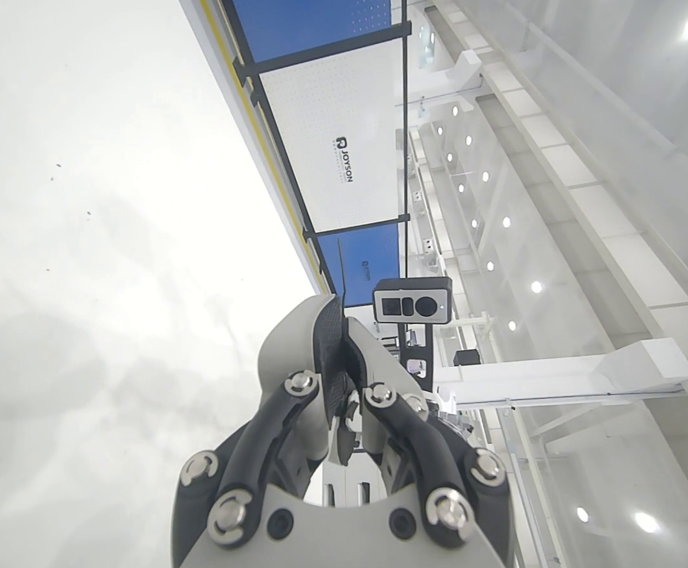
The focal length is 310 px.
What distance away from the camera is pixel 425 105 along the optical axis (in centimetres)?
530.3

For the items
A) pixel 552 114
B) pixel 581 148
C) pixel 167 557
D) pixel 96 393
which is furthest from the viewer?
pixel 552 114

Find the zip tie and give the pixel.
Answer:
(341, 268)

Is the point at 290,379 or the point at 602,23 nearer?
the point at 290,379

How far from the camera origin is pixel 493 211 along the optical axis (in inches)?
194.15

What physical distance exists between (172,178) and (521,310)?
16.117 ft

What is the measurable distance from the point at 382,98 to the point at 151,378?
229.3 cm

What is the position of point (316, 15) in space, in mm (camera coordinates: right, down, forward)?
(-158, -1507, 1800)

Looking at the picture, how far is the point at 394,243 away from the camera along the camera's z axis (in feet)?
9.489

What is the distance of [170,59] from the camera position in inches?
12.36

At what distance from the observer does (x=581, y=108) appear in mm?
3652

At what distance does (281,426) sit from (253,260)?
39.2 centimetres

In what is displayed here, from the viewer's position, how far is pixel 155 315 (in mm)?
238

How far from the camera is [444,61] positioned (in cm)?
557.6

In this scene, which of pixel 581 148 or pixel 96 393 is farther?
pixel 581 148

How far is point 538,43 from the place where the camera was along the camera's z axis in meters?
4.267

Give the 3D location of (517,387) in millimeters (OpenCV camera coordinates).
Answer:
(1910, 1141, 3098)

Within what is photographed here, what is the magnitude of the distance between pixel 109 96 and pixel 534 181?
5.193m
